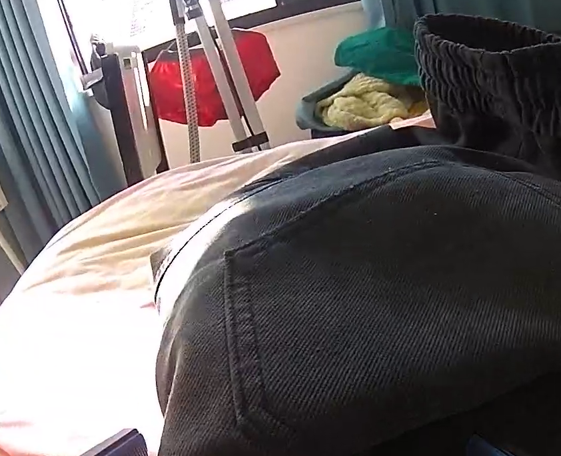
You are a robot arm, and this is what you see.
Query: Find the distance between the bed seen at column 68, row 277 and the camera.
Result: 0.56 m.
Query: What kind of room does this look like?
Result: A bedroom
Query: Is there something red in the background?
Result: Yes, a red cloth-like item.
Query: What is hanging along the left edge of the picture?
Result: It is a blue-grey curtain.
